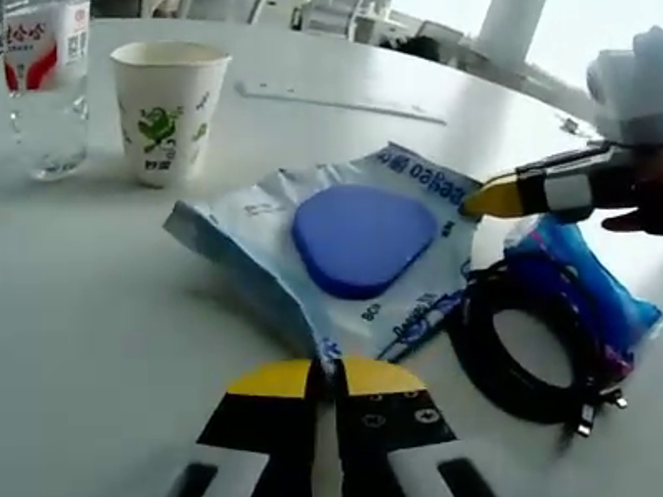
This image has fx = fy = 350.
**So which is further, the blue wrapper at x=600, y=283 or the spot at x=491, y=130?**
the spot at x=491, y=130

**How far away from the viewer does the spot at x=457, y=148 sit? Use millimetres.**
approximately 397 millimetres

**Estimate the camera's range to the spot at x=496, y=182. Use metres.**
approximately 0.227 metres

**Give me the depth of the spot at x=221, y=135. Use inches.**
approximately 10.7 inches

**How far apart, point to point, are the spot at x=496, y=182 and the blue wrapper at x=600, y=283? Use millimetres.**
approximately 111 millimetres

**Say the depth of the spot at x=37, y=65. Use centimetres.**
approximately 12.3 centimetres

